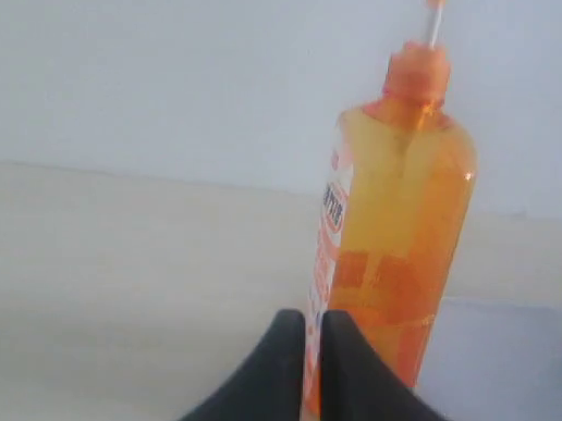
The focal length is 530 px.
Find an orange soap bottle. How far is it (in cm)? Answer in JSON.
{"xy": [394, 237], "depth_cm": 31.3}
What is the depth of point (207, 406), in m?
0.074
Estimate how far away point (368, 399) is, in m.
0.078
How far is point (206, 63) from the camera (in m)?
0.619
